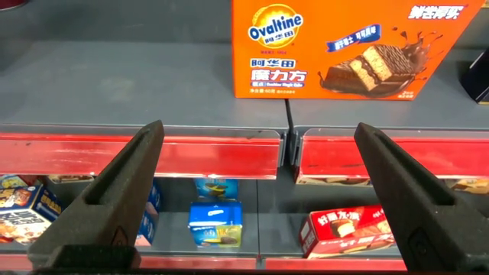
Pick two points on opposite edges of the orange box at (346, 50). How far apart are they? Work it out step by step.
Actual span ≈ 17.4 cm
Edge pixels: (233, 50), (449, 50)
Apparent span = 449 - 233 = 216 px
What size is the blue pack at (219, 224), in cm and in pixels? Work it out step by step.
Actual span ≈ 9.8 cm
Edge pixels: (189, 224), (241, 224)
Apparent span = 241 - 189 = 52 px
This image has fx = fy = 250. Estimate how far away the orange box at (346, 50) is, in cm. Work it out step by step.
Distance from the camera = focal length * actual span / apparent span = 250 * 17.4 / 216 = 20.1 cm
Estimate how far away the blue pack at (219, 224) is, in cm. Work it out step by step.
Distance from the camera = focal length * actual span / apparent span = 250 * 9.8 / 52 = 47.1 cm
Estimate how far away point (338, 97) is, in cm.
24.0
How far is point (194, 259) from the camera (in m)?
0.531
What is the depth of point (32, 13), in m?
0.350
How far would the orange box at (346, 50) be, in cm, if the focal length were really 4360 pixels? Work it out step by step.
Distance from the camera = focal length * actual span / apparent span = 4360 * 17.4 / 216 = 351.2 cm
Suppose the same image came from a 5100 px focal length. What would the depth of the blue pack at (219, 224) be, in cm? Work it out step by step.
Distance from the camera = focal length * actual span / apparent span = 5100 * 9.8 / 52 = 961.2 cm
